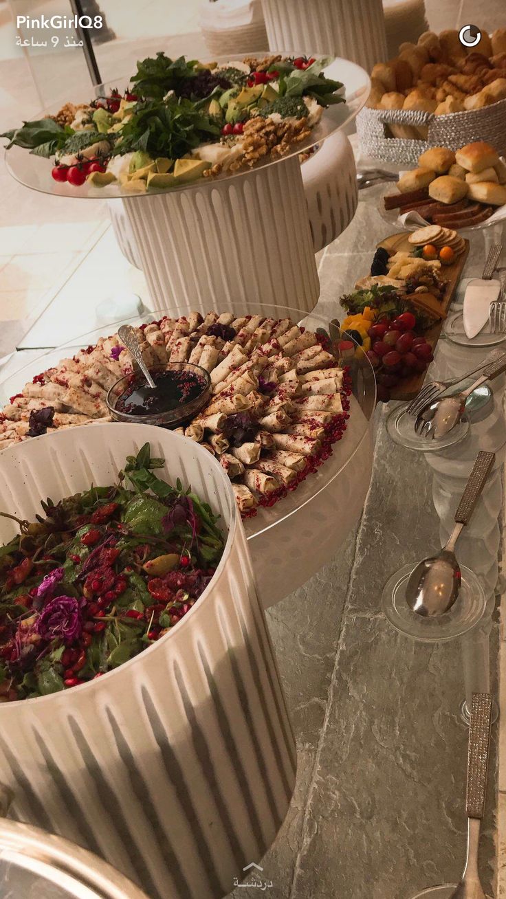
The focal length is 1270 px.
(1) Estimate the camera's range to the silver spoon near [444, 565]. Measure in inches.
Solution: 57.2 in
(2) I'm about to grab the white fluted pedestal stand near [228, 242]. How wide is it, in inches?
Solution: 11.0 in
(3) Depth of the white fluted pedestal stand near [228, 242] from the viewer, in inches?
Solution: 79.5 in
